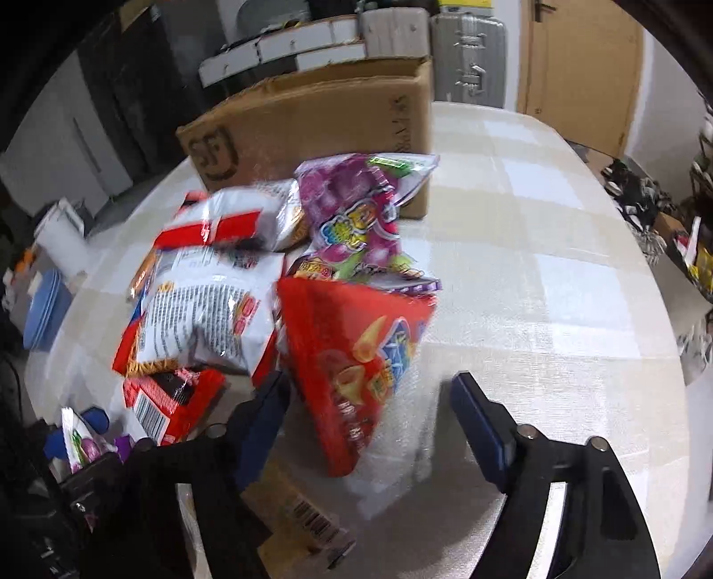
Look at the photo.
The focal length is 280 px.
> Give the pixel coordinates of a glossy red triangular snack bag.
(356,364)
